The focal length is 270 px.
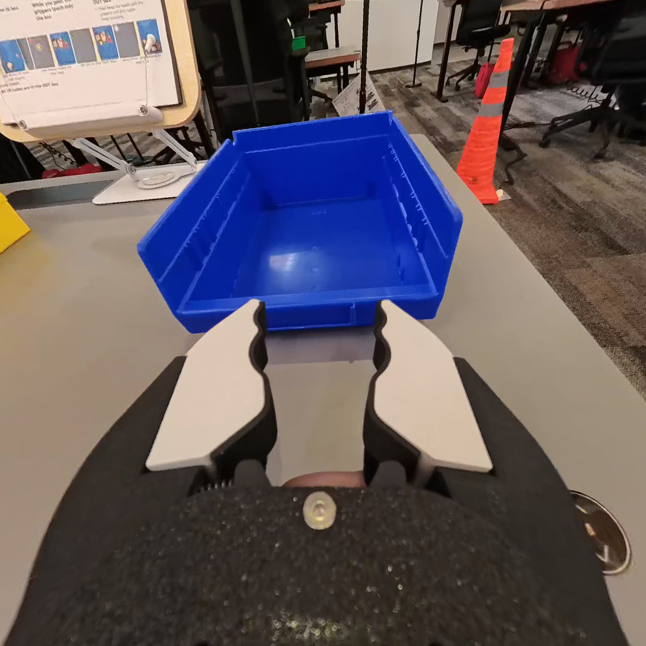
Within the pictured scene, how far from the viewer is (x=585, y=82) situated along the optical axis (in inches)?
121.75

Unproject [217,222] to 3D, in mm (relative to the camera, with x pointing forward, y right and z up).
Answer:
(285, -111, 105)

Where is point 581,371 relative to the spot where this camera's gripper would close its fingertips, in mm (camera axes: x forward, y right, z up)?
(54, 188, -45)

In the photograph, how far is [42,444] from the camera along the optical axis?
0.670 feet

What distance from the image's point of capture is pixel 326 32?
3.809 metres

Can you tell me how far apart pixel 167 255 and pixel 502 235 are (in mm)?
348

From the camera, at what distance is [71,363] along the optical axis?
255 mm

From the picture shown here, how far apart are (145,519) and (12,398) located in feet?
0.987

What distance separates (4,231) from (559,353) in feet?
2.432

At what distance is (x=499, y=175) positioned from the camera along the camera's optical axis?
1.887 metres

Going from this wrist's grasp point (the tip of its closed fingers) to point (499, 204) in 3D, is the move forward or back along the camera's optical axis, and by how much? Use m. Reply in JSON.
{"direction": "forward", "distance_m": 1.498}

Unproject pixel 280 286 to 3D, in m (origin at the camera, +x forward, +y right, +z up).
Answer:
(0.297, -0.047, 0.040)

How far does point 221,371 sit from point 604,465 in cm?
21.9

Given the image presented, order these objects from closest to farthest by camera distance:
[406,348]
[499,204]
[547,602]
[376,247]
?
[547,602]
[406,348]
[376,247]
[499,204]

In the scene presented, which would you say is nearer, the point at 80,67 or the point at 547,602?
the point at 547,602

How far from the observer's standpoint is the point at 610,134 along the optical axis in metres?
2.123

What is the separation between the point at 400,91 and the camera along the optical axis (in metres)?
3.991

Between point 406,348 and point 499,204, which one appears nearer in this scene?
point 406,348

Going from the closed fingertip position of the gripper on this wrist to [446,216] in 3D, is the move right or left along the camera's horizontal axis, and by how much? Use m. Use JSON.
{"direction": "right", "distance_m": 0.080}

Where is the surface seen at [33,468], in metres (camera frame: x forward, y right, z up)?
(0.193, -0.206, -0.104)

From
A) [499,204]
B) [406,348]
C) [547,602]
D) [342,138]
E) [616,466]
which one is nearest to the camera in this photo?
[547,602]

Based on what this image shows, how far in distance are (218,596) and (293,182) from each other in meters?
0.443

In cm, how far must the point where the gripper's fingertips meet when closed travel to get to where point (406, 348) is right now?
6.1

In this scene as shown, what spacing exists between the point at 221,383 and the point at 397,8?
6615 mm

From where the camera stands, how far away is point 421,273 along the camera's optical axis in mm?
219

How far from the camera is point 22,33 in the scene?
1.248 feet

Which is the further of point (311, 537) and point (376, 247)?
point (376, 247)
